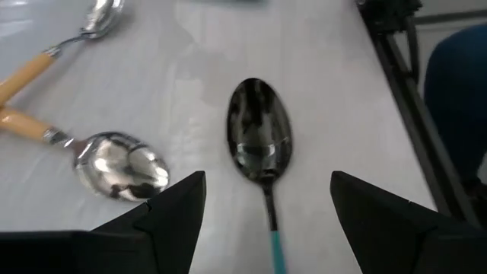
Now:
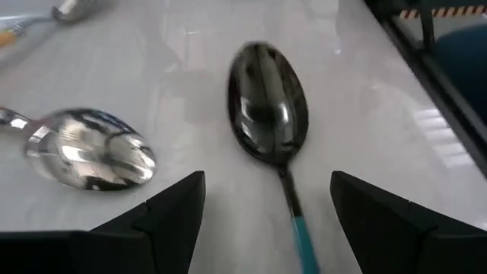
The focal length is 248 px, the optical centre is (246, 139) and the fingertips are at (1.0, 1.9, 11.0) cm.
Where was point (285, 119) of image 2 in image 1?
[270, 152]
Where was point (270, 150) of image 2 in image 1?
[256, 175]
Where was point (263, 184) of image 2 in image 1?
[250, 200]
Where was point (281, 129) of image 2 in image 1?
[267, 159]
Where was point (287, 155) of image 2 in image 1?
[270, 178]
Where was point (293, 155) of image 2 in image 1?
[276, 177]
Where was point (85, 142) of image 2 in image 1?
[112, 157]
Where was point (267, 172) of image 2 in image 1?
[254, 189]
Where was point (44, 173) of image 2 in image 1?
[86, 184]
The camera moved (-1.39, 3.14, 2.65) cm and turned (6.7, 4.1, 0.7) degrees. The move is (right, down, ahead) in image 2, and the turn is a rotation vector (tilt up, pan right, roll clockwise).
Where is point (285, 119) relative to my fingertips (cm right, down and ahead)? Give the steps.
In image 1: (270, 152)
Lens distortion: small
Corrected for the turn = (270, 152) rotated by (-6.7, -4.1, -0.7) degrees = (253, 181)
Disparity in y = 181 - 119 = 62 px
Pixels from centre = 181 - 139 = 42 px
Depth = (focal length · move down - pixels from centre · move ahead) / disparity = (248 · 3.14 - 42 · 2.65) / 62 = (778.72 - 111.3) / 62 = 667.42 / 62 = 10.8 cm
Right of the camera = (x - centre x) · depth / focal length = (285 - 246) · 10.8 / 248 = 1.7 cm
Down from the camera = (y - centre y) · depth / focal length = (119 - 139) · 10.8 / 248 = -0.9 cm
Offset = (right, down, depth) - fingertips = (1.7, -0.9, 10.8) - (1.0, 1.9, 11.0) = (0.7, -2.8, -0.2) cm
Would the fingertips close on that exact spot? no
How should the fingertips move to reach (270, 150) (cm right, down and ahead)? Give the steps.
In image 1: (256, 175)
Lens distortion: small
Corrected for the turn = (256, 175) rotated by (-6.7, -4.1, -0.7) degrees = (239, 205)
Disparity in y = 205 - 150 = 55 px
Pixels from centre = 205 - 139 = 66 px
Depth = (focal length · move down - pixels from centre · move ahead) / disparity = (248 · 3.14 - 66 · 2.65) / 55 = (778.72 - 174.9) / 55 = 603.82 / 55 = 11.0 cm
Right of the camera = (x - centre x) · depth / focal length = (270 - 246) · 11.0 / 248 = 1.1 cm
Down from the camera = (y - centre y) · depth / focal length = (150 - 139) · 11.0 / 248 = 0.5 cm
Offset = (right, down, depth) - fingertips = (1.1, 0.5, 11.0) - (1.0, 1.9, 11.0) = (0.1, -1.4, 0.0) cm
Would the fingertips close on that exact spot? maybe
